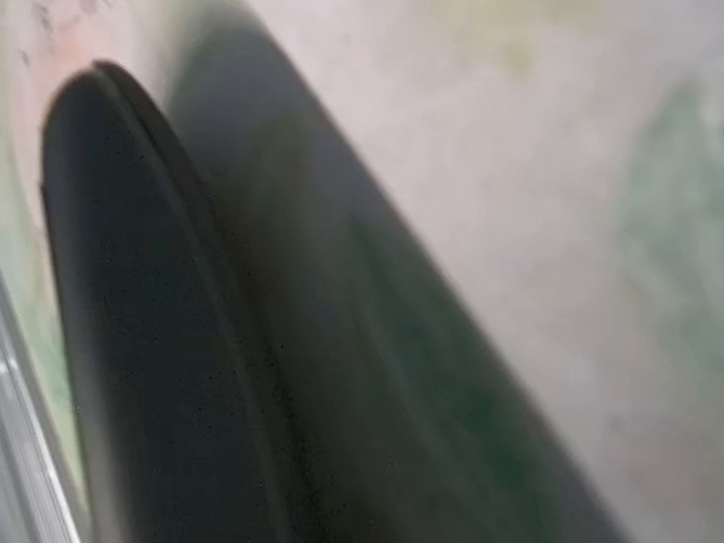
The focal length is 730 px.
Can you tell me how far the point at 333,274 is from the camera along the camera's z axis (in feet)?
0.298

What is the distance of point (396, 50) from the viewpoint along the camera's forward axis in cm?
7.4

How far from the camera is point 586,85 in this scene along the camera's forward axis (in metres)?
0.061

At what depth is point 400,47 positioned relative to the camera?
7.4cm

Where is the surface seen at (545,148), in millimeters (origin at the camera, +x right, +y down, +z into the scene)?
(14, -10, 65)

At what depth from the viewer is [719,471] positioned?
6.2 centimetres

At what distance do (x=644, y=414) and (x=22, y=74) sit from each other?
16.5 centimetres

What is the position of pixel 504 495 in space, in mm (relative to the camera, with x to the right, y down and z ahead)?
(13, 20, 80)

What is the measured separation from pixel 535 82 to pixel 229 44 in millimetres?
48

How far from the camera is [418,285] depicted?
8.0cm

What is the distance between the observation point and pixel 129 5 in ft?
0.385

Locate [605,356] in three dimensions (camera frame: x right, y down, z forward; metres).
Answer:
(0.018, 0.006, 0.067)

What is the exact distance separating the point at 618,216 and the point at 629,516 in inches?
0.92

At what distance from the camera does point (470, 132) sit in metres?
0.071

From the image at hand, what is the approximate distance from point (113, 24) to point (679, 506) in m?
0.107

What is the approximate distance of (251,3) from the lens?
9.1 centimetres

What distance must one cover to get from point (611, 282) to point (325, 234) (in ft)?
0.117
